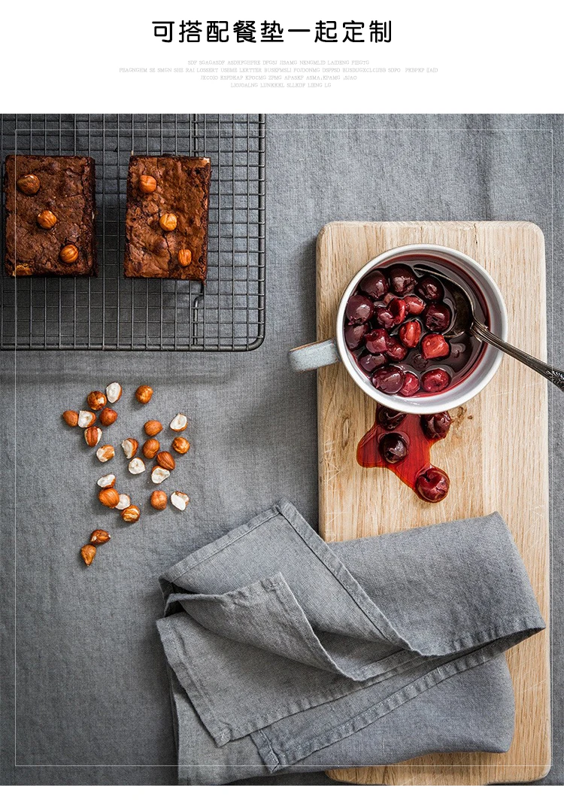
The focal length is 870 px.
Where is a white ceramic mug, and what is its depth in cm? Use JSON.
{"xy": [416, 402], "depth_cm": 61.6}
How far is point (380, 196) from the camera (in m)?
0.675
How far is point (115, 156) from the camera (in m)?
0.668
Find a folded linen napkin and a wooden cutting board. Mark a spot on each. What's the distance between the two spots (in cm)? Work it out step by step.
Folded linen napkin: at (343, 646), depth ≈ 65.3 cm
Wooden cutting board: at (469, 458), depth ≈ 66.4 cm
Gap in the image plane ≈ 17.0 cm
Depth gap = 66.4 - 65.3 = 1.1 cm
Straight-line distance = √(gap in the image plane² + depth gap²) = √(17.0² + 1.1²) = 17.0 cm
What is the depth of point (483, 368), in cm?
61.7
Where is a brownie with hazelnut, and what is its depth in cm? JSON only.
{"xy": [167, 217], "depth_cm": 61.9}
